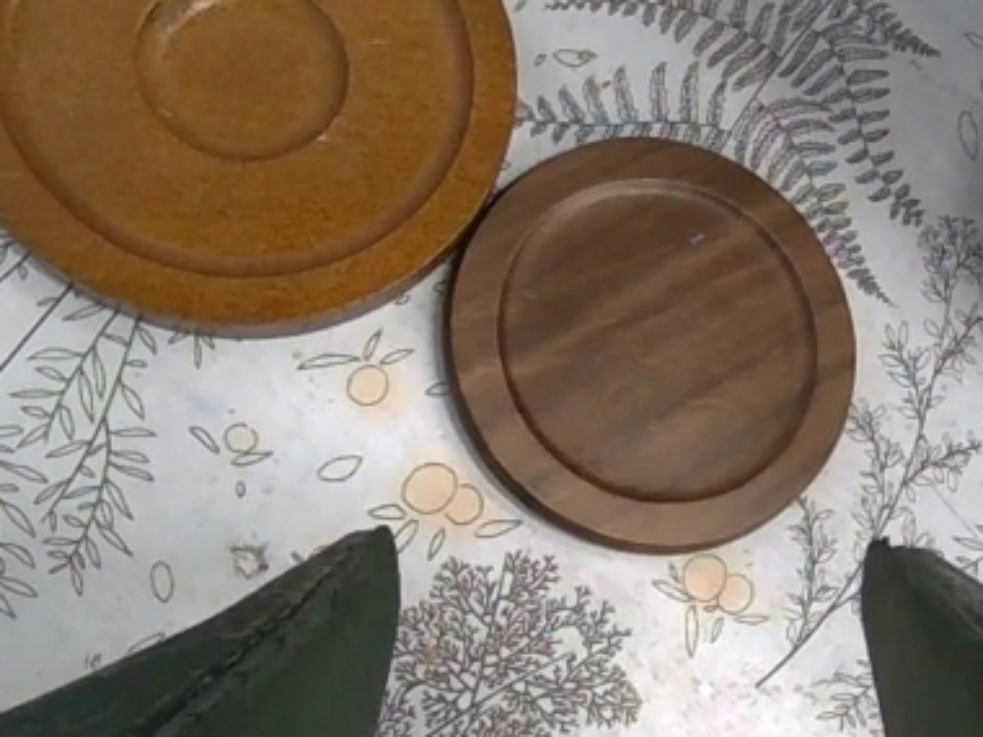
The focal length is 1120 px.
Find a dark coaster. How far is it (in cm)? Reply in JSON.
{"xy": [653, 378], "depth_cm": 23.4}
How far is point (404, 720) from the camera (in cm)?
21.4
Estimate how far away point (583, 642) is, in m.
0.226
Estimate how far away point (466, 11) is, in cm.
23.1
